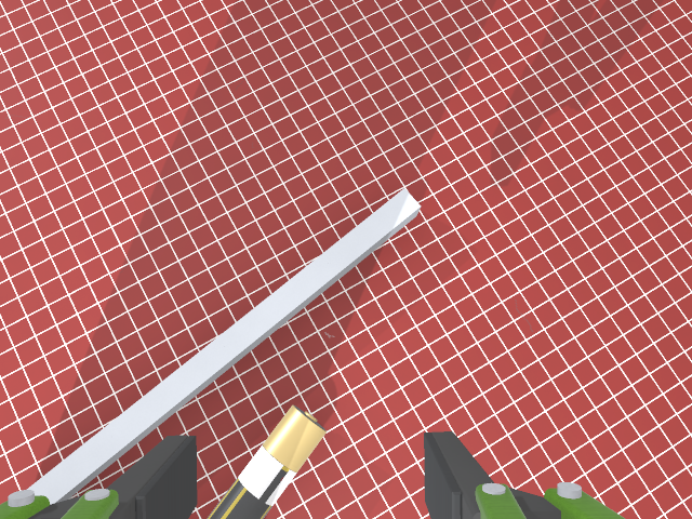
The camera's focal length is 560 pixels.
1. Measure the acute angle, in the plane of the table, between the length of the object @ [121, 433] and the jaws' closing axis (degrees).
Approximately 39°.
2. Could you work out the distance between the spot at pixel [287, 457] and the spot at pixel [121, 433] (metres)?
Approximately 0.078 m.
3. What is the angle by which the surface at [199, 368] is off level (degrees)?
Approximately 0°.
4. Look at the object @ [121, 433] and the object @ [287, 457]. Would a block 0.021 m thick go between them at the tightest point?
Yes.
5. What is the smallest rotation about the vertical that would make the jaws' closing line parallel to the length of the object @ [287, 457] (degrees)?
Approximately 52°.
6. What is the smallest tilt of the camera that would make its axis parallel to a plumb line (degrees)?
Approximately 14°.
